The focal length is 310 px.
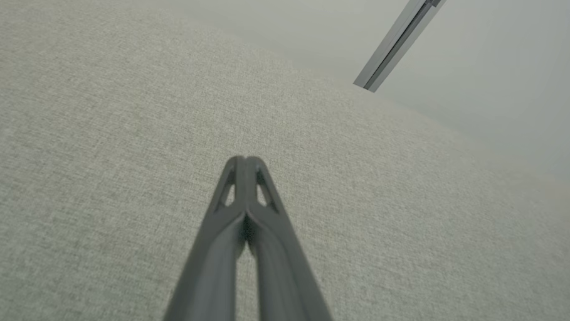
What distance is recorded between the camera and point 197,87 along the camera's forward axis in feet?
0.84

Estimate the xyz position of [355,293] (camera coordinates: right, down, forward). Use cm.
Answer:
(4.0, 7.6, 18.5)

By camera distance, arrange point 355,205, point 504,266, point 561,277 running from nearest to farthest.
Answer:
point 355,205 → point 504,266 → point 561,277

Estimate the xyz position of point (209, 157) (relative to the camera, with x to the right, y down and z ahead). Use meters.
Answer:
(-0.051, -0.002, 0.206)

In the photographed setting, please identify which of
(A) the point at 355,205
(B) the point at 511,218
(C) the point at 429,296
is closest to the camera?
(C) the point at 429,296

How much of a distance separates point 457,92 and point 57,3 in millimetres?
810

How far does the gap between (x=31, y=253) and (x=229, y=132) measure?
14.2 cm

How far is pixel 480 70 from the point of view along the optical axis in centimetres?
73.5

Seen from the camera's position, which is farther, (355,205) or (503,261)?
(503,261)

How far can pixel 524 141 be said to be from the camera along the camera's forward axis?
0.84 metres

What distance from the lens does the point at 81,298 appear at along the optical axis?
0.12m

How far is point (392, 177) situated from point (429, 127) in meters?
0.17

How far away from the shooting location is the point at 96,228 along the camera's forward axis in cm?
14.4

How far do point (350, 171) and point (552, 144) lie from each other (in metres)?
0.86

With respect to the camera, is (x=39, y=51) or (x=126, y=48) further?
(x=126, y=48)

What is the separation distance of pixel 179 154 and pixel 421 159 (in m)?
0.25

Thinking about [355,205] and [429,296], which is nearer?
[429,296]

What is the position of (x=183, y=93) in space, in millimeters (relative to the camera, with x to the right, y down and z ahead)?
(-83, -54, 244)

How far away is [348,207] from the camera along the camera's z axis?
0.23m

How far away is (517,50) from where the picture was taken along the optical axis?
70.0 centimetres

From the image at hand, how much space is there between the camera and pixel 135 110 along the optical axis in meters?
0.21

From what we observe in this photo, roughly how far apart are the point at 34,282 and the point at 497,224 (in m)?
0.35

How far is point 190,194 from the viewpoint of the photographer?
0.589ft
